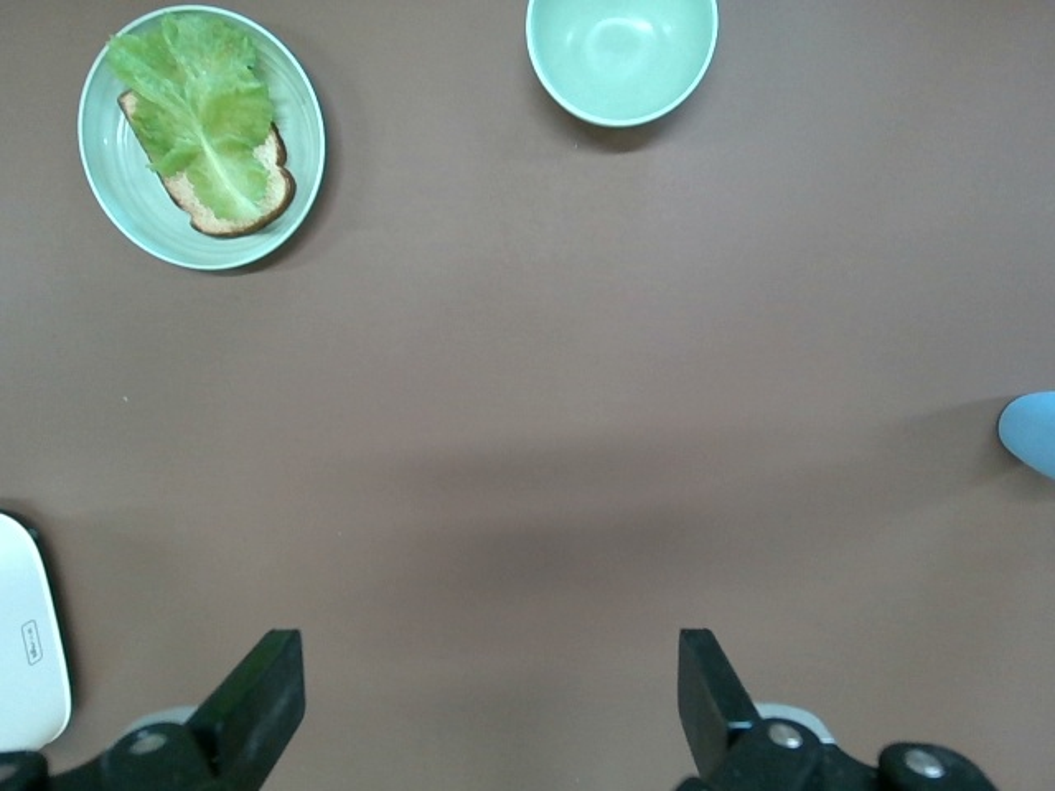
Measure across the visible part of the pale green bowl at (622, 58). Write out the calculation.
True size ≈ 12.7 cm
Opposite edges: (531, 64), (709, 64)
Size in the image = 709 − 531 = 178 px
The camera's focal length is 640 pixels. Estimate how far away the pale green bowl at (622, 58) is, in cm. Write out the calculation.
Distance from the camera = focal length × true size ÷ size in the image = 640 × 12.7 ÷ 178 = 45.7 cm
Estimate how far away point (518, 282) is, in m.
0.530
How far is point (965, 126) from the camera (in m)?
0.494
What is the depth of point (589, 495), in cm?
55.6
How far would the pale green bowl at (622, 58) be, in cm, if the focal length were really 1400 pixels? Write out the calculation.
Distance from the camera = focal length × true size ÷ size in the image = 1400 × 12.7 ÷ 178 = 99.9 cm
